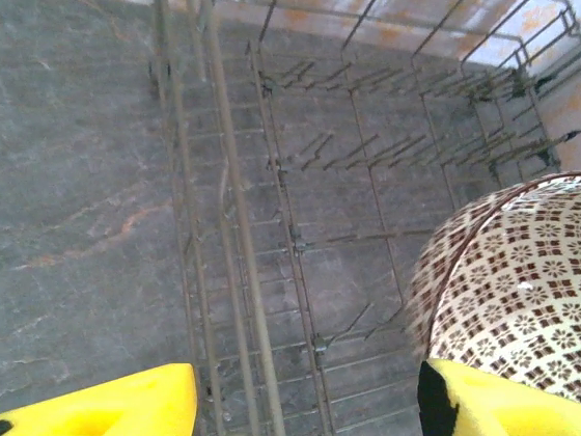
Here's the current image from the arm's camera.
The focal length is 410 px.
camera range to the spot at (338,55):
22.4 inches
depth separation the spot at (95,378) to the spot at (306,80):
7.5 inches
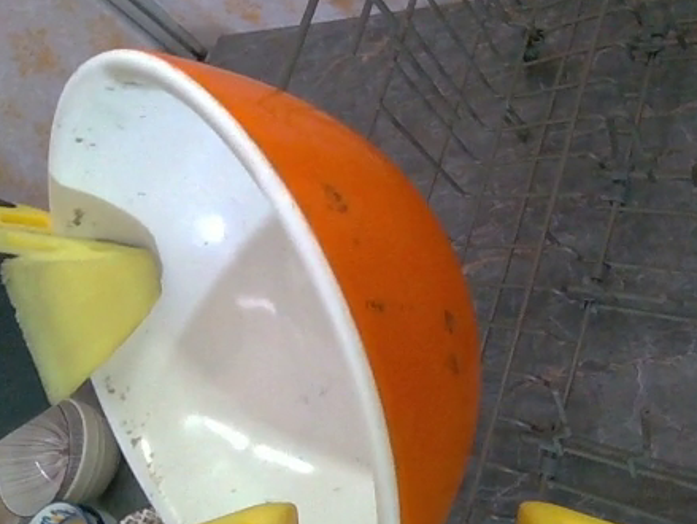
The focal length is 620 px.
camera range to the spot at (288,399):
6.5 inches
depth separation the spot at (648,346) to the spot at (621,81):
3.4 inches
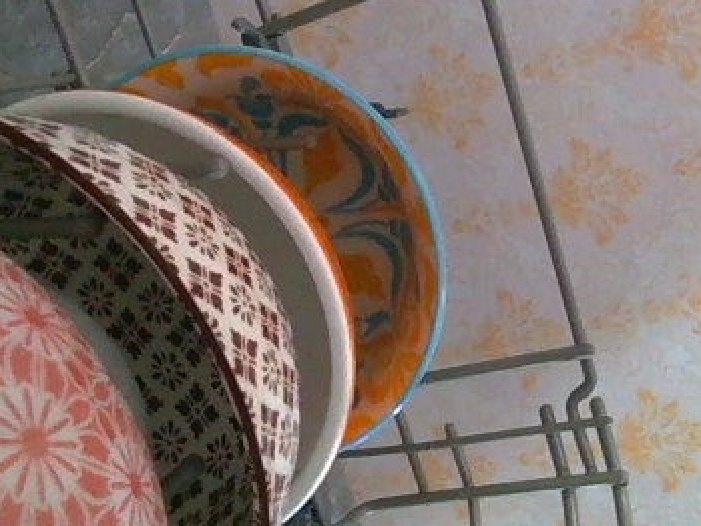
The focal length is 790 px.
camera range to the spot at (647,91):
15.8 inches
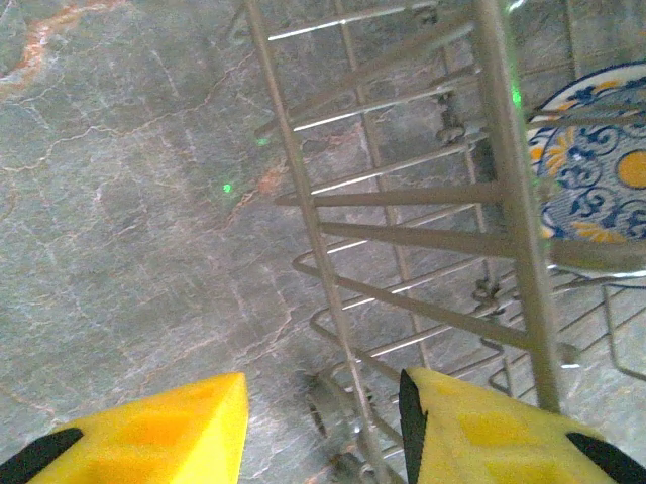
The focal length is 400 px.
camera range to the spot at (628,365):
14.4 inches
